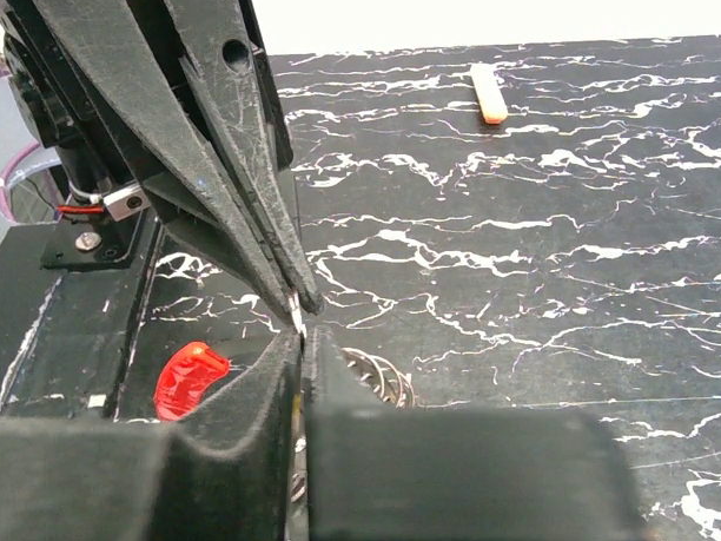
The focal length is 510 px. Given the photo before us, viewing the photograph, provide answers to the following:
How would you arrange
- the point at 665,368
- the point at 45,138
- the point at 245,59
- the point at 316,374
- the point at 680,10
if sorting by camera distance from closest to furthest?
the point at 316,374, the point at 245,59, the point at 665,368, the point at 45,138, the point at 680,10

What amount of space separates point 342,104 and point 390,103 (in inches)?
2.07

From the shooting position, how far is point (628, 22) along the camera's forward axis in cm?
68.1

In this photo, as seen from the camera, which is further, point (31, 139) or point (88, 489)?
point (31, 139)

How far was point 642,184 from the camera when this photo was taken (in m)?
0.46

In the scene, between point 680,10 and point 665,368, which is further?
point 680,10

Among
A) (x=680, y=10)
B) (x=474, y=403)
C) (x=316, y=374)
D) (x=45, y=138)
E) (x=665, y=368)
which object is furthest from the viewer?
(x=680, y=10)

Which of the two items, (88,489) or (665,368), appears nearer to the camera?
(88,489)

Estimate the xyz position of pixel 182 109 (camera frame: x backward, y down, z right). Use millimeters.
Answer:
(-144, -47, -52)

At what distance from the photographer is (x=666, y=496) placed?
0.27 metres

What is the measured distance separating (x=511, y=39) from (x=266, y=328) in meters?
0.54

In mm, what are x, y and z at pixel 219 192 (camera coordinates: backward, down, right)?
(-146, -22, -41)

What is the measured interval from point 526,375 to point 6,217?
43.4 centimetres

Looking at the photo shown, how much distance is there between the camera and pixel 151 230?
1.341 feet

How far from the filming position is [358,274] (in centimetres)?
38.0

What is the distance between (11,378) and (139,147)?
235 millimetres

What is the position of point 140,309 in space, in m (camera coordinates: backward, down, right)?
(-0.354, 0.028, -0.157)

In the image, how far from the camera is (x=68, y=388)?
309 mm

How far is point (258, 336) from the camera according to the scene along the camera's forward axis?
1.113ft

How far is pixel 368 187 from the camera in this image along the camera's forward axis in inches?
17.87

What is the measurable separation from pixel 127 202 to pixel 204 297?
17.5 centimetres

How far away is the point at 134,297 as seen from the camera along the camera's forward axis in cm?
36.2

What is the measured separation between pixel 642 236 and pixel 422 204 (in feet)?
0.57
